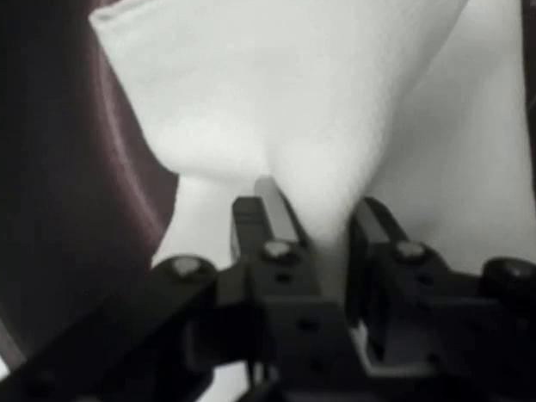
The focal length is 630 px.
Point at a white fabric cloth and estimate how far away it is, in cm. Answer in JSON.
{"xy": [317, 71], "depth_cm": 14.6}
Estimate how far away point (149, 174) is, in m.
0.218
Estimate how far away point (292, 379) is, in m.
0.086
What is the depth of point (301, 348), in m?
0.094
